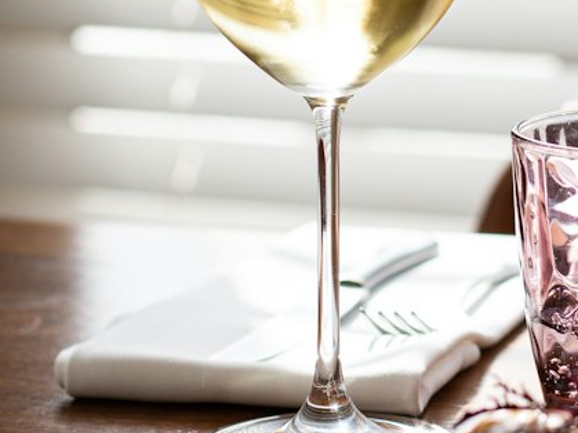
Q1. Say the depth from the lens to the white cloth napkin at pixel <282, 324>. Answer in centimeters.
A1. 111.2 centimeters.

